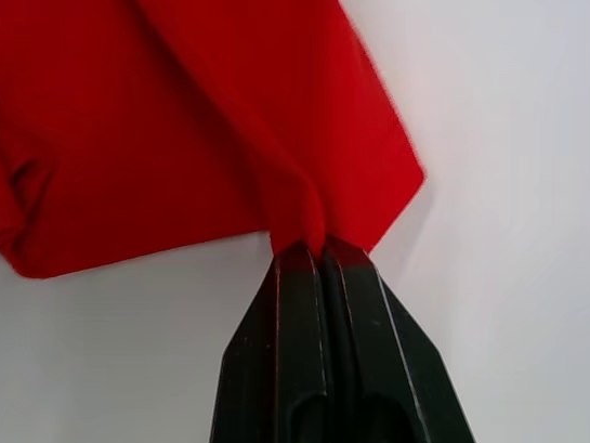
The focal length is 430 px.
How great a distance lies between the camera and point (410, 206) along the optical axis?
12.6 centimetres

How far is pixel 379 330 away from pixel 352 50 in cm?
7.9

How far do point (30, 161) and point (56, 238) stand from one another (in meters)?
0.023

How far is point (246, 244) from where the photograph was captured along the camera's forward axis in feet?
0.382

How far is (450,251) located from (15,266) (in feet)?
0.412

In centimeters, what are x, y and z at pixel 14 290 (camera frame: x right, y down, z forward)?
(-8.1, 2.0, 12.2)

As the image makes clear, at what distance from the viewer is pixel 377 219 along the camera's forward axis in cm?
11.6

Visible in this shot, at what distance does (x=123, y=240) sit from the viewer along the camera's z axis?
0.120 metres

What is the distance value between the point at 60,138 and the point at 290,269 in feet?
0.278

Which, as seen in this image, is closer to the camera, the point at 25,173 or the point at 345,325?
the point at 345,325

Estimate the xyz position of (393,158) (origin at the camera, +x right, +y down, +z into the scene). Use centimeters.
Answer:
(2.8, -1.8, 11.9)

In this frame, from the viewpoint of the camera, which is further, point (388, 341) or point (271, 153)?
point (271, 153)

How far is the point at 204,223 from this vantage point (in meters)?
0.117

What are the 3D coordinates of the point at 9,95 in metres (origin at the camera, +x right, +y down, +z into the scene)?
(-0.083, -0.036, 0.119)

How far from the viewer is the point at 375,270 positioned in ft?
0.250

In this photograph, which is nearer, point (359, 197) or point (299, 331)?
point (299, 331)

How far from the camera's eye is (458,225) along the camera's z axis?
127 mm

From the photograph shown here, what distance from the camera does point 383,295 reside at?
71mm

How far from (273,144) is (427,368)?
0.063 m

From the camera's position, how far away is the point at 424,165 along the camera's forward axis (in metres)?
0.127

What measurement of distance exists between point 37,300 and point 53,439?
0.038 meters
